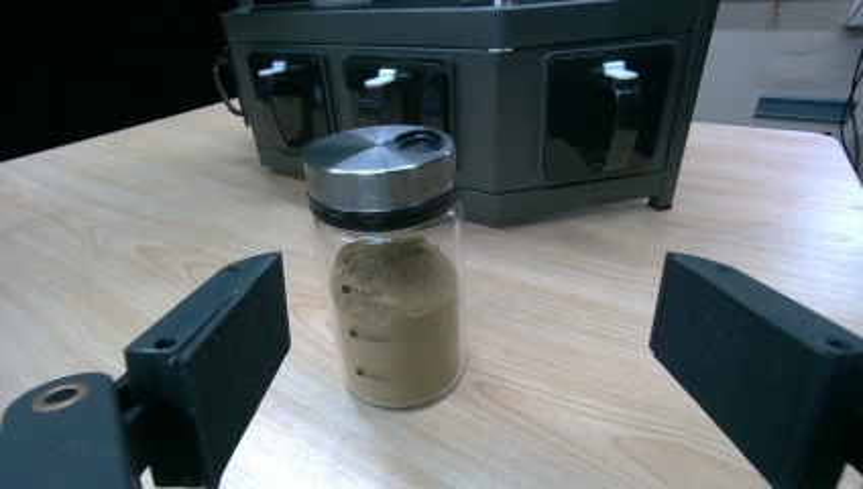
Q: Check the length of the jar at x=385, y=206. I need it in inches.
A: Looks like 4.7 inches.
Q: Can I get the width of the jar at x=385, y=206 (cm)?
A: Something like 5.5 centimeters.
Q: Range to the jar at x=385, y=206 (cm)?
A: Maybe 15.2 centimeters.
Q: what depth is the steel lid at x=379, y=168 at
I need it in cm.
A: About 14.9 centimeters.
